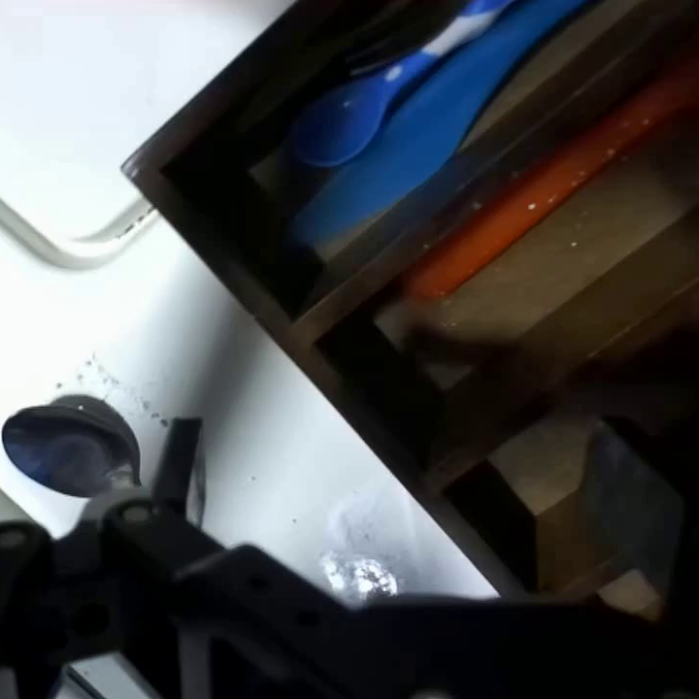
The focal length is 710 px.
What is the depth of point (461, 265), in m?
0.253
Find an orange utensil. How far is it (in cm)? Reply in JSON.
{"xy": [532, 210], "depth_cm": 24.7}
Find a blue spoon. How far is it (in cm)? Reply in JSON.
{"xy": [343, 127], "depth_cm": 23.2}
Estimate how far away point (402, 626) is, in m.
0.083
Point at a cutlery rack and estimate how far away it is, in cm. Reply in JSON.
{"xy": [290, 334], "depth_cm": 22.2}
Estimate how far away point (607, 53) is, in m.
0.211
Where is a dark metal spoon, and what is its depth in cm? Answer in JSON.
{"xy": [70, 447], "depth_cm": 27.2}
